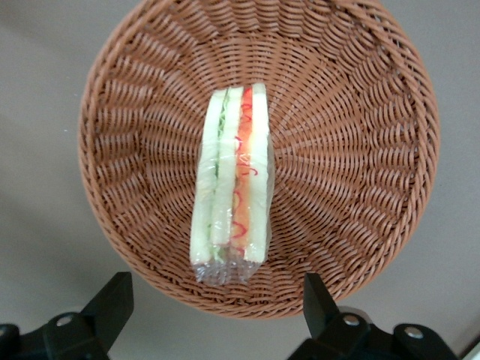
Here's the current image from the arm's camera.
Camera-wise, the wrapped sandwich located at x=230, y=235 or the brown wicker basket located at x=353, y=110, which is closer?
the wrapped sandwich
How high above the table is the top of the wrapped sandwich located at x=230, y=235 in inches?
5.2 inches
